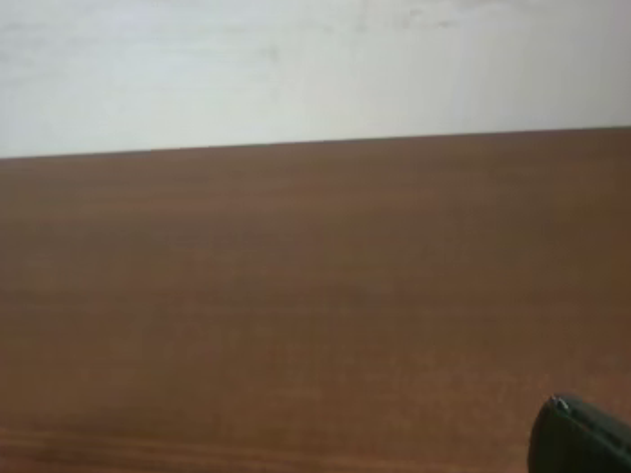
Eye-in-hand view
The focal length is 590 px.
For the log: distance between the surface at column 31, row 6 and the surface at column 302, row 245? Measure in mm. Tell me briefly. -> About 377 mm, straight-line.
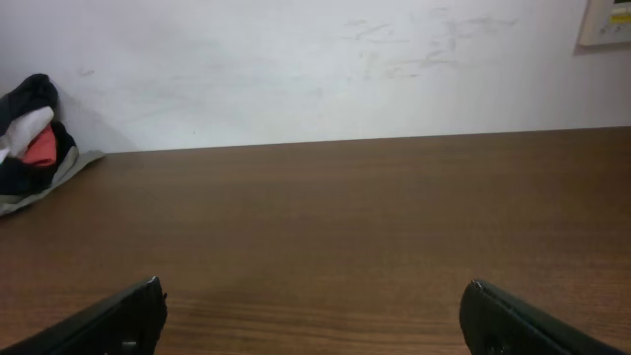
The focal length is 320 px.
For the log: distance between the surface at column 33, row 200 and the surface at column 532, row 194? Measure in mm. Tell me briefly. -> About 763 mm, straight-line.
